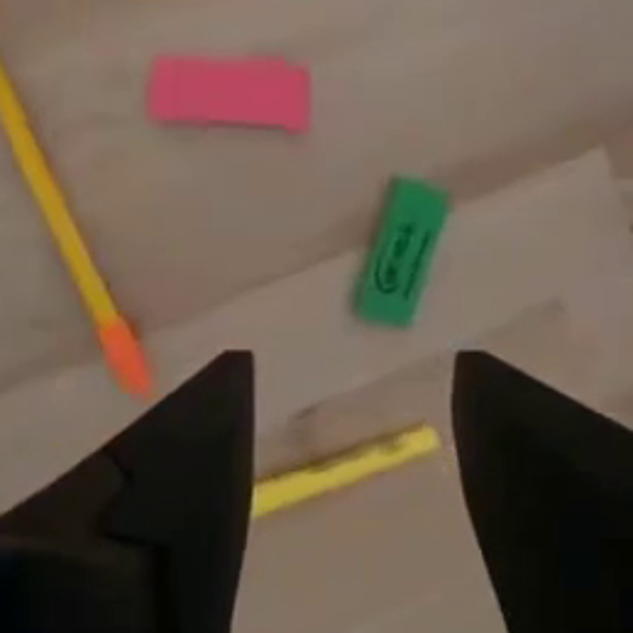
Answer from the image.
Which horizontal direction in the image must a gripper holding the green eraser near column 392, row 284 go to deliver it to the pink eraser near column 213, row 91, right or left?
Left
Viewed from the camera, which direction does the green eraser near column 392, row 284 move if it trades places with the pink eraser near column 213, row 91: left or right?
Left
